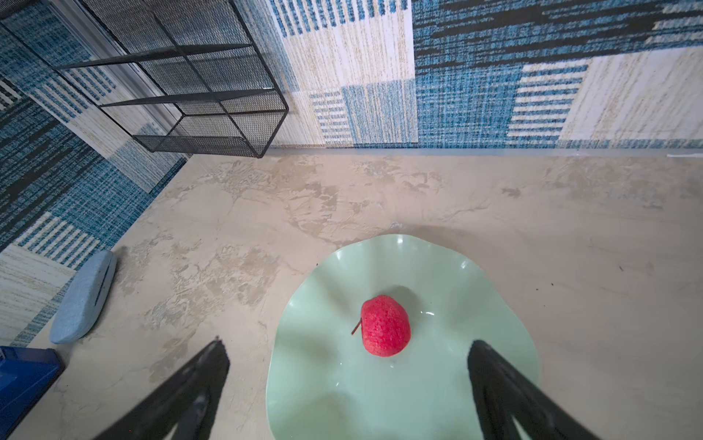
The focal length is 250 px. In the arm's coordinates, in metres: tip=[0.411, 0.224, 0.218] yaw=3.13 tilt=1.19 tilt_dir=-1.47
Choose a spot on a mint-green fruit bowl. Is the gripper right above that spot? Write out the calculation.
Mint-green fruit bowl: pixel (340, 393)
Going straight down, the gripper lands at: (401, 409)
Error right in the picture ≈ -0.061 m
Error up in the picture ≈ 0.015 m
Picture right, in the arm's axes = (cos(yaw), sin(yaw)) = (cos(3.13), sin(3.13)) = (-1.000, 0.012)
Picture up, in the arm's axes = (-sin(yaw), cos(yaw)) = (-0.012, -1.000)
Move = error right · picture right + error up · picture up = -0.061 · (-1.000, 0.012) + 0.015 · (-0.012, -1.000) = (0.061, -0.016) m
Goal = tip + move = (0.411, 0.224) + (0.061, -0.016) = (0.472, 0.208) m
Length of the move = √(0.061² + (-0.016)²) = 0.063 m
Lined up (within 0.02 m)? 0.063 ≥ 0.02, so no
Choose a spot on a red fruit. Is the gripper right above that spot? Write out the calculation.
Red fruit: pixel (384, 315)
Going straight down, the gripper lands at: (401, 409)
Error right in the picture ≈ -0.002 m
Error up in the picture ≈ 0.069 m
Picture right, in the arm's axes = (cos(yaw), sin(yaw)) = (cos(3.13), sin(3.13)) = (-1.000, 0.012)
Picture up, in the arm's axes = (-sin(yaw), cos(yaw)) = (-0.012, -1.000)
Move = error right · picture right + error up · picture up = -0.002 · (-1.000, 0.012) + 0.069 · (-0.012, -1.000) = (0.001, -0.069) m
Goal = tip + move = (0.411, 0.224) + (0.001, -0.069) = (0.412, 0.155) m
Length of the move = √(0.001² + (-0.069)²) = 0.069 m
Lined up (within 0.02 m)? 0.069 ≥ 0.02, so no
